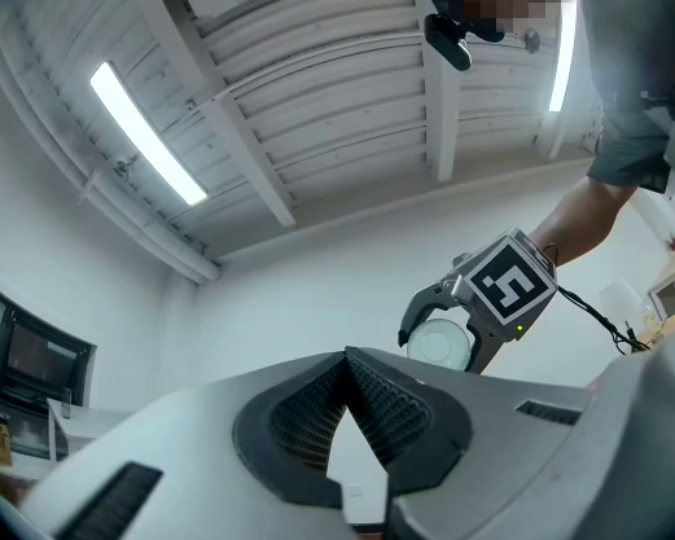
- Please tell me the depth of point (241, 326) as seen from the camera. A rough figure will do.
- ~1.7 metres
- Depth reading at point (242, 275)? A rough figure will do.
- ~2.0 metres
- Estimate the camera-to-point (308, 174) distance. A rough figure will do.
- ~1.6 metres
